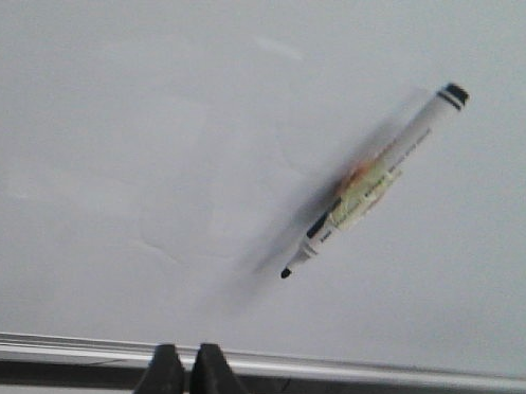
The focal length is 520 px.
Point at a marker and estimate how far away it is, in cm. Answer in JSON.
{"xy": [362, 190], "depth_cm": 28.4}
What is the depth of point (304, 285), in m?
0.339
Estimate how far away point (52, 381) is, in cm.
35.1
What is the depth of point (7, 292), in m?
0.292
